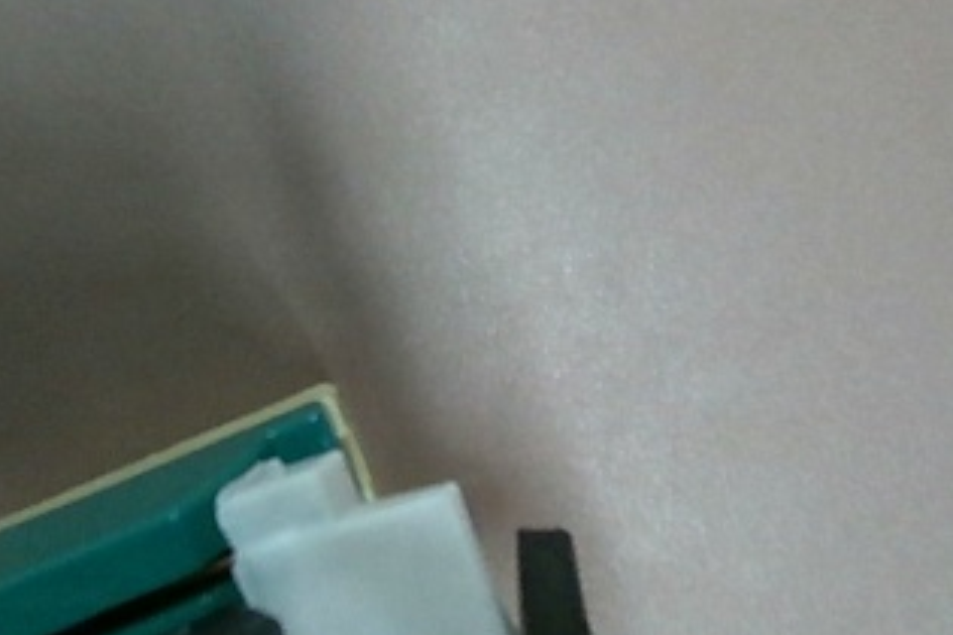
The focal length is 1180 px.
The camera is 19 centimeters above the table.
